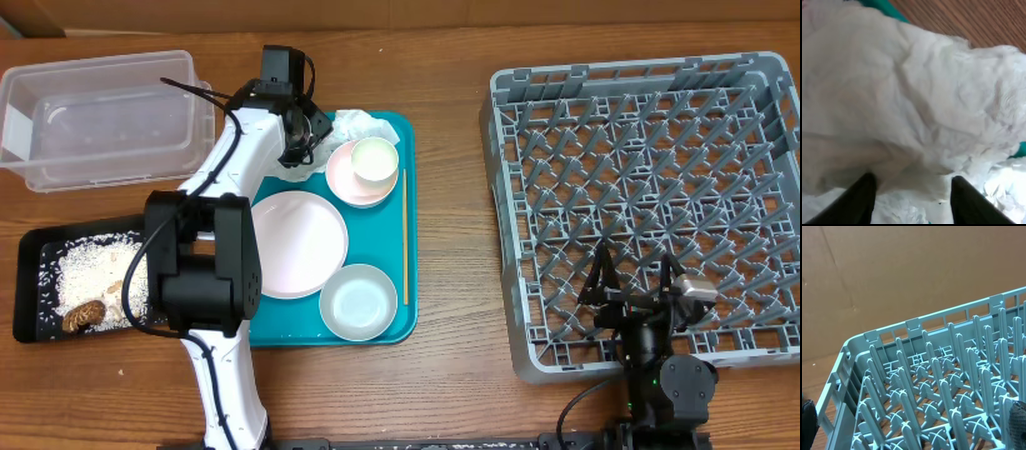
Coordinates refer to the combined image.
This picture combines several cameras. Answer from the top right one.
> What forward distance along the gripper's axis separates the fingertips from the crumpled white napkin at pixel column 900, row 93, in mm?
Still 23 millimeters.
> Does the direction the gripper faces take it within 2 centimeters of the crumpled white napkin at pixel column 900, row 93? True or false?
False
